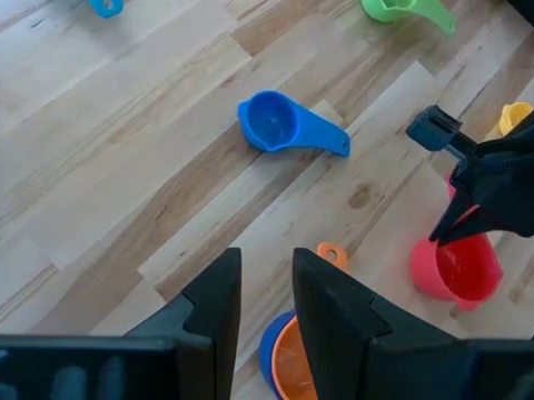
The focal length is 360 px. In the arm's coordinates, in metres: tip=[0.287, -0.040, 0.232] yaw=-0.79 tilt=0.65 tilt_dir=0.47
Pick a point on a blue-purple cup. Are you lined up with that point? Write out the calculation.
Blue-purple cup: at (272, 347)
Going straight down, the gripper lands at: (192, 291)
Gap right in the image: about 0.063 m
Gap up in the image: about -0.047 m
Image right, in the arm's axes = (cos(yaw), sin(yaw)) = (cos(-0.79), sin(-0.79)) = (0.704, -0.710)
Image up, in the arm's axes = (-sin(yaw), cos(yaw)) = (0.710, 0.704)
Move = gap right * image right + gap up * image up = 0.063 * (0.704, -0.710) + (-0.047) * (0.710, 0.704) = (0.011, -0.078) m
Goal = tip + move = (0.287, -0.040) + (0.011, -0.078) = (0.298, -0.118) m
Distance to move = sqrt(0.011^2 + (-0.078)^2) = 0.079 m
Lined up (within 0.02 m)? 0.079 >= 0.02, so no
